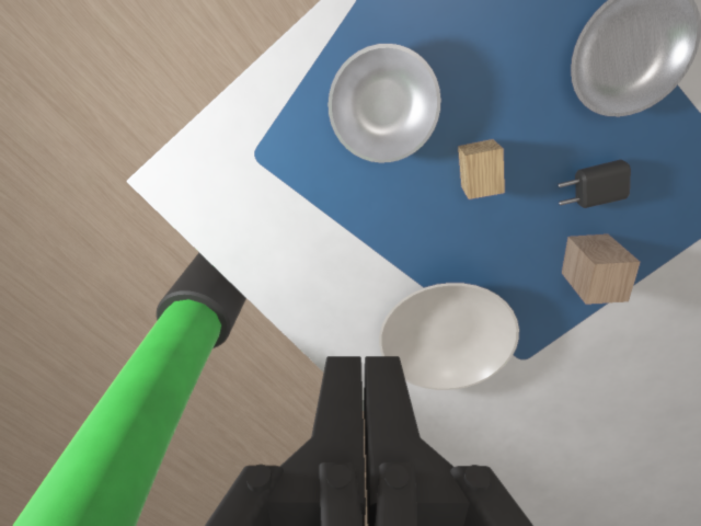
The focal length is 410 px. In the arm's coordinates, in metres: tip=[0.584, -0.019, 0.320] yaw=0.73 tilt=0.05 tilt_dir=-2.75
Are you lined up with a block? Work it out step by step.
Block: pixel (482, 169)
Where the gripper would land: (370, 135)
Gap right in the image ≈ 0.100 m
Gap up in the image ≈ -0.023 m
Image right, in the arm's axes = (cos(yaw), sin(yaw)) = (cos(0.73), sin(0.73)) = (0.745, 0.667)
Image up, in the arm's axes = (-sin(yaw), cos(yaw)) = (-0.667, 0.745)
Move = gap right × image right + gap up × image up = 0.100 × (0.745, 0.667) + (-0.023) × (-0.667, 0.745) = (0.090, 0.050) m
New position = tip + move = (0.584, -0.019) + (0.090, 0.050) = (0.674, 0.031) m
Distance to move = √(0.090² + 0.050²) = 0.103 m
Lined up (within 0.02 m)? 0.103 ≥ 0.02, so no
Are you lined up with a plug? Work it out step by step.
Plug: pixel (600, 184)
Where the gripper would land: (370, 135)
Gap right in the image ≈ 0.216 m
Gap up in the image ≈ -0.039 m
Image right, in the arm's axes = (cos(yaw), sin(yaw)) = (cos(0.73), sin(0.73)) = (0.745, 0.667)
Image up, in the arm's axes = (-sin(yaw), cos(yaw)) = (-0.667, 0.745)
Move = gap right × image right + gap up × image up = 0.216 × (0.745, 0.667) + (-0.039) × (-0.667, 0.745) = (0.187, 0.115) m
New position = tip + move = (0.584, -0.019) + (0.187, 0.115) = (0.771, 0.096) m
Distance to move = √(0.187² + 0.115²) = 0.220 m
Lined up (within 0.02 m)? 0.220 ≥ 0.02, so no
